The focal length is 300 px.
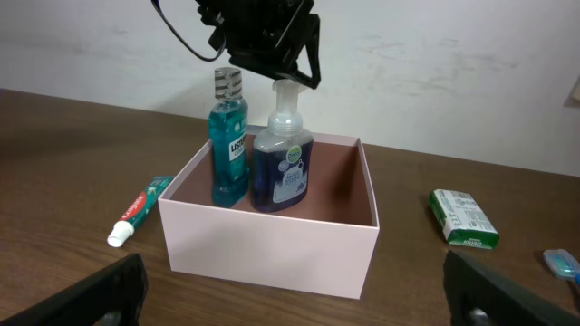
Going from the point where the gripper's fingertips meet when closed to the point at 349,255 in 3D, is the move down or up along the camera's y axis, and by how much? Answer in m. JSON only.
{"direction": "down", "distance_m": 0.046}

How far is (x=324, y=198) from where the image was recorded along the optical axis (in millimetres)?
428

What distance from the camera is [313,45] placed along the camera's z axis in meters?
0.303

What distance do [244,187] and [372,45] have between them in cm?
34.9

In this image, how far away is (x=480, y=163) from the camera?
0.574 meters

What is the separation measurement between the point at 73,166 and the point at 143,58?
0.302 meters

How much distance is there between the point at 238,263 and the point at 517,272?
31.2cm

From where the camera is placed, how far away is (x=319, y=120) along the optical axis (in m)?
0.621

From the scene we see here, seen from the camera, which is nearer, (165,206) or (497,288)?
(497,288)

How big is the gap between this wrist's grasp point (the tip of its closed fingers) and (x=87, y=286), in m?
0.054

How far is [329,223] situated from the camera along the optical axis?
0.783 feet

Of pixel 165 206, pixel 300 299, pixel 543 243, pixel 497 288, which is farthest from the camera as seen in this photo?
pixel 543 243

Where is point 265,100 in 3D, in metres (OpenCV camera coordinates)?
(-0.047, -0.132, 0.627)

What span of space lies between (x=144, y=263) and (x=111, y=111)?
50.5 cm

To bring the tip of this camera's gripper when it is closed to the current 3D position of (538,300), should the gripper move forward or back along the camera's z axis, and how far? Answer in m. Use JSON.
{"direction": "back", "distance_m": 0.030}

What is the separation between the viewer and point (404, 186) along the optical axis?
18.83 inches

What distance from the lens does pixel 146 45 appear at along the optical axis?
63.5cm

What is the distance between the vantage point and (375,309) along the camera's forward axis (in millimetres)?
277

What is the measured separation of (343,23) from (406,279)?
16.96 inches

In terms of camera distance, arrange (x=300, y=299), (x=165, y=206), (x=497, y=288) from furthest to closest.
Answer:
(x=300, y=299), (x=165, y=206), (x=497, y=288)

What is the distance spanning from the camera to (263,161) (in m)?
0.352

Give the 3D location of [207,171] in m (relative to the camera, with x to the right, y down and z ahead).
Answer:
(-0.096, 0.012, 0.355)

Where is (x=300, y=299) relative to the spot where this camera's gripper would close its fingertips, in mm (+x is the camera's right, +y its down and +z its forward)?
(13, 97, 186)

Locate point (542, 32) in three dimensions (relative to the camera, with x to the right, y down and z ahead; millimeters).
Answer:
(405, -206, 463)

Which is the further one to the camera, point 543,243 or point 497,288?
point 543,243

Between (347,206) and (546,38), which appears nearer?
(347,206)

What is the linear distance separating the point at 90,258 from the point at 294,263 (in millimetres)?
219
